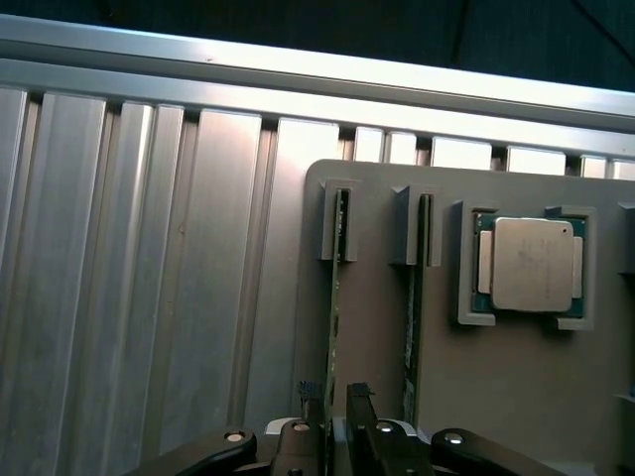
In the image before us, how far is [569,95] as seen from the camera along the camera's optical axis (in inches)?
8.09

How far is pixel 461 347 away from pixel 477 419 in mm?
36

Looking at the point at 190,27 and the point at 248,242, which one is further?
the point at 190,27

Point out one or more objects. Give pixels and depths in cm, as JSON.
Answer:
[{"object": "processor chip", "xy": [531, 264], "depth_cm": 17.7}, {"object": "grey holder", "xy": [495, 397], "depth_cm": 18.8}, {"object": "ram", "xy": [333, 298], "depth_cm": 16.4}]

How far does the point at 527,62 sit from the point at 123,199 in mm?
1229

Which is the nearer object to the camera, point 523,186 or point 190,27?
point 523,186

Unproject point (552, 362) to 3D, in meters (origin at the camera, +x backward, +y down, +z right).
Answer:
(-0.190, 0.059, 0.116)

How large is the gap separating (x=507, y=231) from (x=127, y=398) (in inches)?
7.81

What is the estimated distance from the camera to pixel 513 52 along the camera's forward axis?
1088 millimetres

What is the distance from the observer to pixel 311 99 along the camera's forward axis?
0.201m

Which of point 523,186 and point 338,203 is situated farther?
point 523,186

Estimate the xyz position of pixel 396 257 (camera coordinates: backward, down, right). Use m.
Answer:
(-0.184, 0.007, 0.037)

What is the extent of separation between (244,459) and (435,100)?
188mm

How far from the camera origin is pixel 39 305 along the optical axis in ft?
0.626

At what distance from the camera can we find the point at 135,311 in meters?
0.193

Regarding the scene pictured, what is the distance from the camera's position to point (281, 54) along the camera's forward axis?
201 mm

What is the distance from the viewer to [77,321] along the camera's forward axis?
0.191 meters

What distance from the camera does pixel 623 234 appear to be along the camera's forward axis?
0.194 m
